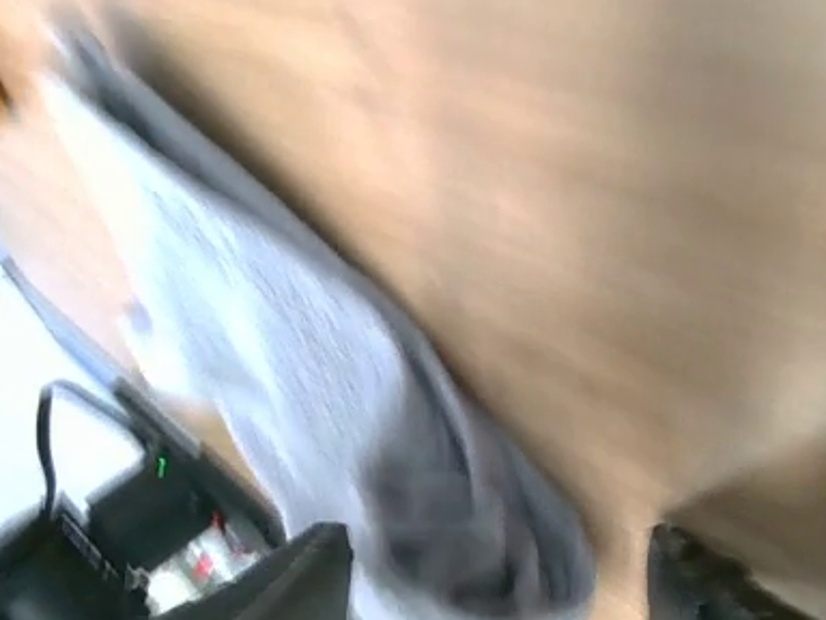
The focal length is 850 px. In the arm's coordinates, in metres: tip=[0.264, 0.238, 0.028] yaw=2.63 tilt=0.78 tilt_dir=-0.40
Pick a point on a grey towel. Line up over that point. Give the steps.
Grey towel: pixel (349, 420)
Going straight down, the gripper lands at: (575, 464)
Offset right in the image ≈ -0.049 m
Offset up in the image ≈ -0.017 m, ignoring height (the point only appears above the landing spot because of the viewpoint)
Image right, in the arm's axes = (cos(yaw), sin(yaw)) = (cos(2.63), sin(2.63)) = (-0.872, 0.490)
Image up, in the arm's axes = (-sin(yaw), cos(yaw)) = (-0.490, -0.872)
Move = offset right × image right + offset up × image up = -0.049 × (-0.872, 0.490) + (-0.017) × (-0.490, -0.872) = (0.051, -0.009) m
New position = tip + move = (0.264, 0.238) + (0.051, -0.009) = (0.315, 0.229) m
Distance to move = √(0.051² + (-0.009)²) = 0.052 m
Lined up to begin with (within 0.02 m)? 0.052 ≥ 0.02, so no
